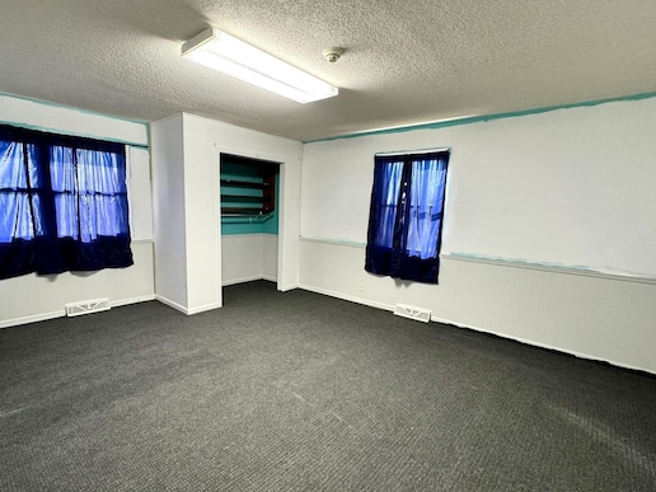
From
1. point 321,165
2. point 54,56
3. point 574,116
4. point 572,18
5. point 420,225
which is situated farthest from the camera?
point 321,165

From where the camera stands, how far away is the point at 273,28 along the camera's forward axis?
185cm

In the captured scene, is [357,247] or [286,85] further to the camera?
[357,247]

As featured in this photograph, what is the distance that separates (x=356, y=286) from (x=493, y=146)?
240 cm

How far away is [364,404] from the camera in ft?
7.45

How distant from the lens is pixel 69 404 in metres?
1.99

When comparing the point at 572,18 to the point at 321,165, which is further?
the point at 321,165

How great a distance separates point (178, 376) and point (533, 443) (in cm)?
248

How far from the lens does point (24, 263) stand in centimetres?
314

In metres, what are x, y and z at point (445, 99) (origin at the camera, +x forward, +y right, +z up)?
(3.13, 1.06, 1.34)

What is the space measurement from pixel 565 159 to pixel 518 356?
6.36 ft

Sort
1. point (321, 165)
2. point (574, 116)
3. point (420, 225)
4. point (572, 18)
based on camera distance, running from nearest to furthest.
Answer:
point (572, 18) → point (574, 116) → point (420, 225) → point (321, 165)

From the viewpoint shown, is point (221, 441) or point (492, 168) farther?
point (492, 168)

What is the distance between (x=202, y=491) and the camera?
1463 mm

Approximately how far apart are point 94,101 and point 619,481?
195 inches

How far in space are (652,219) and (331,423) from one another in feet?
10.4

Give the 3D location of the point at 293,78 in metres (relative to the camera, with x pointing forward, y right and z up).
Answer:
(2.44, -0.28, 1.25)

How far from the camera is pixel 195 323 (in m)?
3.53

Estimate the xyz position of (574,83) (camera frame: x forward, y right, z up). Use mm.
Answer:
(2700, 1873, 1245)

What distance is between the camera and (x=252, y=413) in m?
2.06

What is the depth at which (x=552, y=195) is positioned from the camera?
133 inches

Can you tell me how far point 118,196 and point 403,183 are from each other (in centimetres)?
356

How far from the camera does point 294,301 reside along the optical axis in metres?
4.60
